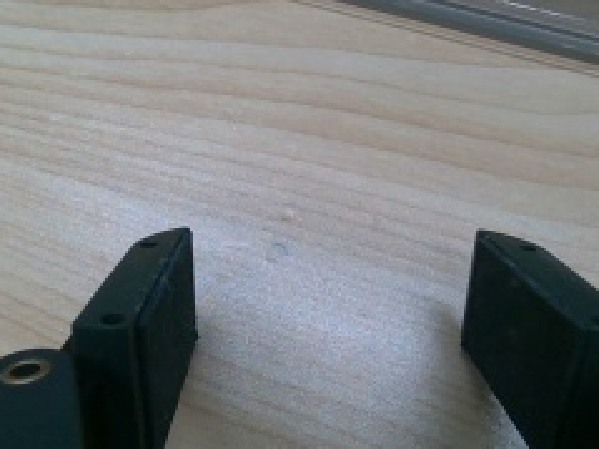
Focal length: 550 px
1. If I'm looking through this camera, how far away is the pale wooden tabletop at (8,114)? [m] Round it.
0.14m
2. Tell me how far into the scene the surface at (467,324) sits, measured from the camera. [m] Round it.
0.11m
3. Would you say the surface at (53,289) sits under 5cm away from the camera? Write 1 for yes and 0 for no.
0
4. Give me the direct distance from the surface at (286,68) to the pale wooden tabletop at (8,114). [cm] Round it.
7cm
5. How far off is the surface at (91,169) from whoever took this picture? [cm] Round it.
13cm
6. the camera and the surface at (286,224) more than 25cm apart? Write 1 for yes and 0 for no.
0
